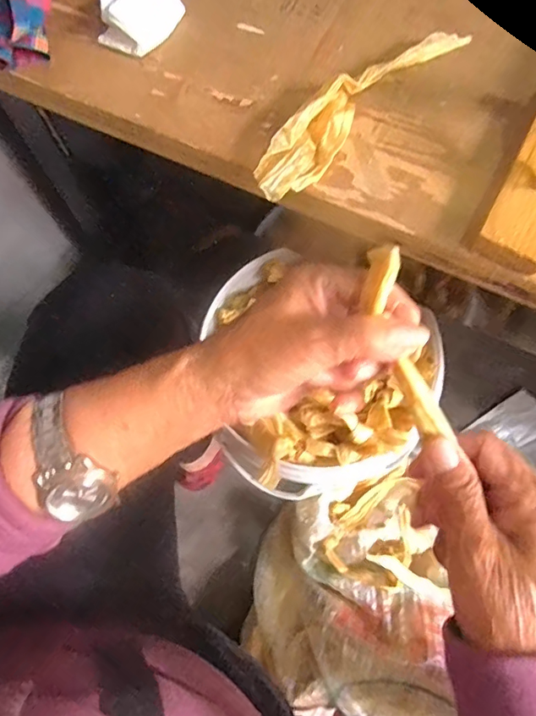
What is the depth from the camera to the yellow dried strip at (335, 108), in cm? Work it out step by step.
Edge pixels: (263, 195), (441, 32)
Actual size parallel to the image plane ≈ 18.2 cm
Size in the image = sqrt((441 - 263)^2 + (195 - 32)^2) = 241 px
Focal length ≈ 500 px
Distance = focal length * actual size / size in the image = 500 * 18.2 / 241 = 37.8 cm
